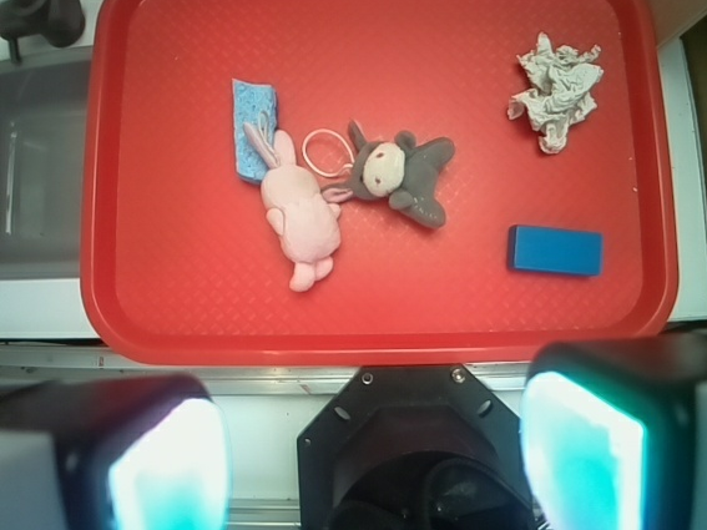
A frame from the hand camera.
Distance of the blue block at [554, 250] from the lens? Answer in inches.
About 11.0 inches.

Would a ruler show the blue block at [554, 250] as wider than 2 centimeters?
Yes

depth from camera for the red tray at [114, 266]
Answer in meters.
The depth is 0.283 meters.

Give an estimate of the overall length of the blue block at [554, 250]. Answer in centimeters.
It measures roughly 6.6 centimeters.

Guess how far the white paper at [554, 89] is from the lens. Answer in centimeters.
26.9 centimeters from the camera.

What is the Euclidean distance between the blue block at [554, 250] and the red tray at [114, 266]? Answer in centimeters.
They're about 30.7 centimeters apart.

